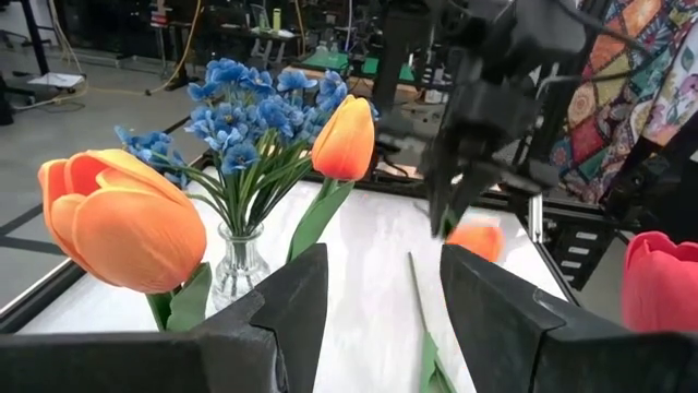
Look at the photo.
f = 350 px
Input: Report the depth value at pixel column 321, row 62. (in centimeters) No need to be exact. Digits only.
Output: 220
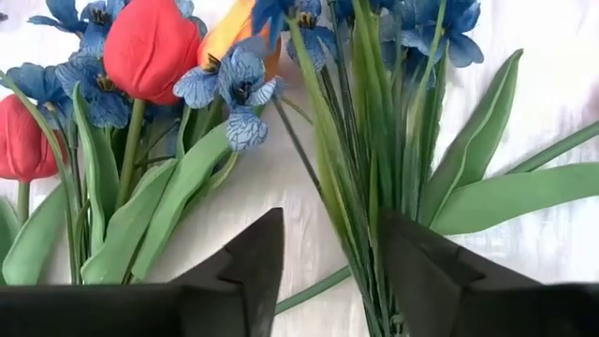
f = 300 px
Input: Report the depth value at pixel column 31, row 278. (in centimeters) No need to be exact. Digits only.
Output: 17
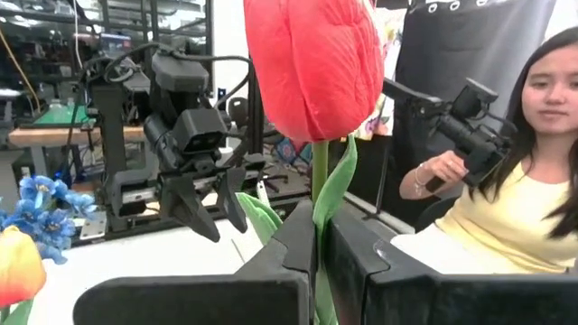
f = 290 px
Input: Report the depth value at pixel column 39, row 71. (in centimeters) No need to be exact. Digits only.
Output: 367
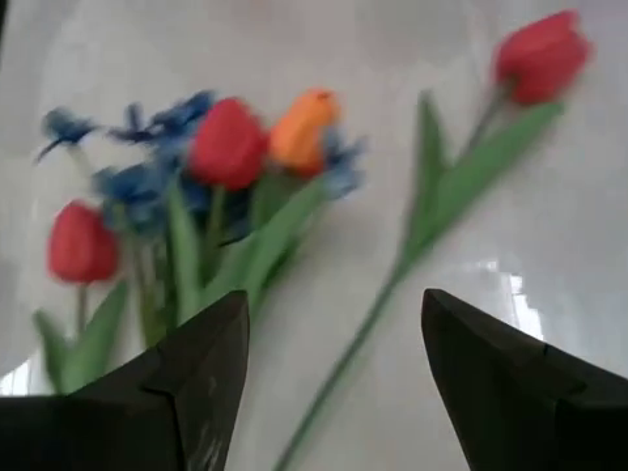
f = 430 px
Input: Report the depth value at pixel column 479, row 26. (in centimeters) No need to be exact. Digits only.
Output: 25
